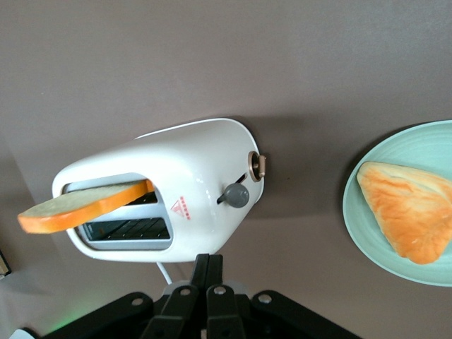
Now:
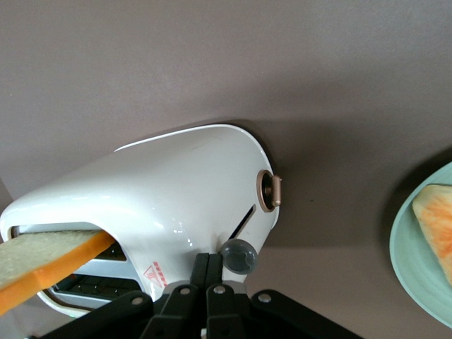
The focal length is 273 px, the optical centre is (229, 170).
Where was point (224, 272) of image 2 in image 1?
[226, 208]
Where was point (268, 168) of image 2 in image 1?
[256, 150]
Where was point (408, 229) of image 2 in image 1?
[356, 197]
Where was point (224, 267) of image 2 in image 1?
[227, 204]
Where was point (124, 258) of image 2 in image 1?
[156, 201]
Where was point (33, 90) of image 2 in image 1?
[63, 89]
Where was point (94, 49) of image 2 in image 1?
[122, 58]
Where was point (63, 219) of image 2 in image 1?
[114, 172]
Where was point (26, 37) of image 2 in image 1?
[64, 47]
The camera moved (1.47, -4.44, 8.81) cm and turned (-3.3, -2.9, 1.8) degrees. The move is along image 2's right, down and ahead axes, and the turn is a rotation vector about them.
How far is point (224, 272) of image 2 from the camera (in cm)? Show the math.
Match in image 1: (226, 208)
Lens distortion: small
Without the rotation = (226, 208) rotated by (3.3, 2.9, -1.8) degrees = (241, 192)
Disparity in y = 192 − 272 = -80 px
Pixels from centre = 192 − 170 = 22 px
Depth = (focal length × move down − pixels from centre × move ahead) / disparity = (273 × (-4.44) − 22 × 8.81) / (-80) = (-1212.12 − 193.82) / (-80) = -1405.94 / (-80) = 17.6 cm
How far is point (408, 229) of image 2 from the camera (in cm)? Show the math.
Match in image 1: (356, 197)
Lens distortion: small
Without the rotation = (356, 197) rotated by (3.3, 2.9, -1.8) degrees = (373, 177)
Disparity in y = 177 − 229 = -52 px
Pixels from centre = 177 − 170 = 7 px
Depth = (focal length × move down − pixels from centre × move ahead) / disparity = (273 × (-4.44) − 7 × 8.81) / (-52) = (-1212.12 − 61.67) / (-52) = -1273.79 / (-52) = 24.5 cm
